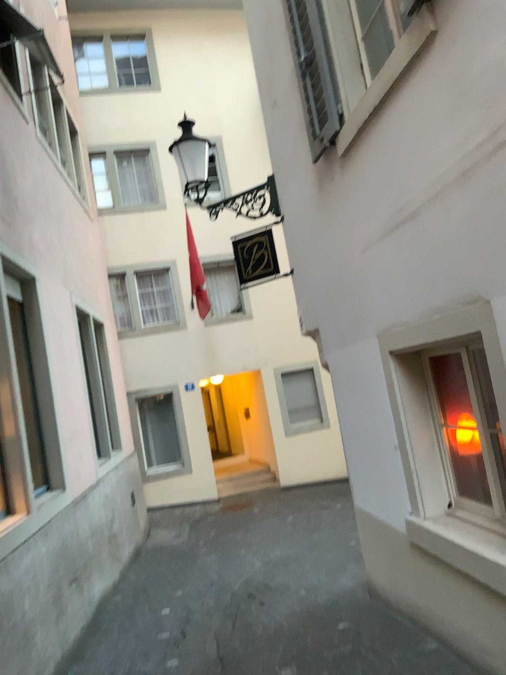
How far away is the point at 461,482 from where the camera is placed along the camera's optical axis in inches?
140

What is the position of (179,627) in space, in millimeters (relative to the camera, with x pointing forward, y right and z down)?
(4875, -627, 2568)

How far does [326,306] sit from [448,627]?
2387 millimetres

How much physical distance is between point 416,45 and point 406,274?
1114mm

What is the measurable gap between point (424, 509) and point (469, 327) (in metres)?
1.41

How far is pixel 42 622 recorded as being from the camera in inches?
159

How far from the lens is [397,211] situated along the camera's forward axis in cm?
304

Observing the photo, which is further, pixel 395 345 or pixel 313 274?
pixel 313 274

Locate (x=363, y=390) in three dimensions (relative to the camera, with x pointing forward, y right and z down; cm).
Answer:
(394, 78, 42)

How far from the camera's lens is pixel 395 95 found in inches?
114

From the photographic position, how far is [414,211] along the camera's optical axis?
286 cm

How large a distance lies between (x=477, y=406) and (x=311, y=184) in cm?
235

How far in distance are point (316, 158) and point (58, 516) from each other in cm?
353

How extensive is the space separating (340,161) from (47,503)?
3.59m

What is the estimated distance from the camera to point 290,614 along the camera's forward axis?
467 cm

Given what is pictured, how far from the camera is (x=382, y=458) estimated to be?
3.86 meters

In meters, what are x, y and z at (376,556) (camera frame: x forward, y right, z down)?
(4.23, 0.94, 1.69)

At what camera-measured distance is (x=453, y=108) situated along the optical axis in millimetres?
2381

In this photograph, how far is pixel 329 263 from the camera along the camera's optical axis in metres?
4.34
